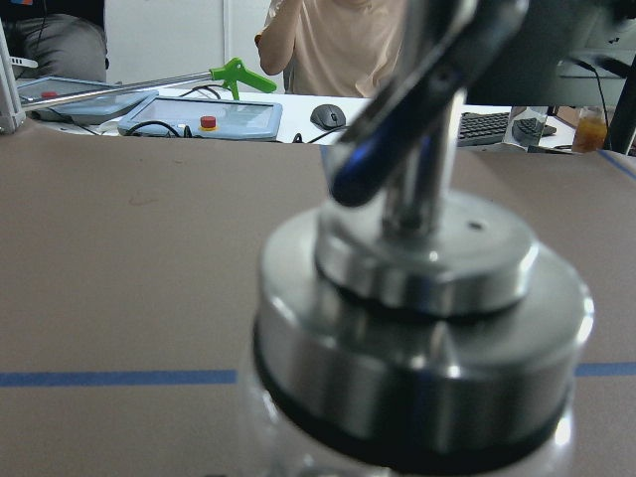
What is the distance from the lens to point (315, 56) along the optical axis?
1425 millimetres

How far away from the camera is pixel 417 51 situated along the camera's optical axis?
0.154 meters

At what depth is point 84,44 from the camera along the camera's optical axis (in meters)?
1.333

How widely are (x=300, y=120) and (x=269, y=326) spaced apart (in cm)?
89.1

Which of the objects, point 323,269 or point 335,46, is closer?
point 323,269

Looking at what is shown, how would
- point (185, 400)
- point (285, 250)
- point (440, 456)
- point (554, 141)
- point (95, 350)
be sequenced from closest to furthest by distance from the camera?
point (440, 456)
point (285, 250)
point (185, 400)
point (95, 350)
point (554, 141)

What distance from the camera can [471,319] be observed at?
0.568ft

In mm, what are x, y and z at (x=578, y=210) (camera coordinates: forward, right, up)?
(498, 282, 29)

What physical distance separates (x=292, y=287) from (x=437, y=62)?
0.331 ft

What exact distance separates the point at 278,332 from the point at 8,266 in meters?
0.261

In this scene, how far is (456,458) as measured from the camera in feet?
0.552

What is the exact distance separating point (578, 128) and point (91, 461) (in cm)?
104.0

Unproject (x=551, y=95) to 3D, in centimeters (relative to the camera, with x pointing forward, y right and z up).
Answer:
(76.1, 38.4, 23.4)

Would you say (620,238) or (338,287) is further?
(620,238)

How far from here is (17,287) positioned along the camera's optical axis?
1.034ft

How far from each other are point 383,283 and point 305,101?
1.078 metres

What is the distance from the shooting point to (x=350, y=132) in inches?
6.95

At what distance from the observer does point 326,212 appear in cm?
19.8

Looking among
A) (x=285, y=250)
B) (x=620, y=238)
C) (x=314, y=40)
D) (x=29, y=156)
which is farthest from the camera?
(x=314, y=40)

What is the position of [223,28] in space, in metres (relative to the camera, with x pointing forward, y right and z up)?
(2.242, -0.469, 1.019)

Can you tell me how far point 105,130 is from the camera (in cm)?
87.6

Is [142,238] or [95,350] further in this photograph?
[142,238]

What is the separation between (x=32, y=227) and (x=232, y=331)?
0.215 metres
